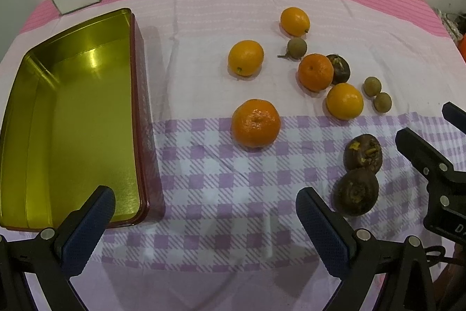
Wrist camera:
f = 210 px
(1) Ignore everything else; how wide is the orange near <255, 122>?
1) 0.08 m
2) 0.16 m
3) 0.02 m
4) 0.04 m
Solution: 4
(2) Tell me how far into the scene the orange near <255, 122> sits, measured from the camera.
1) 0.17 m
2) 0.31 m
Solution: 1
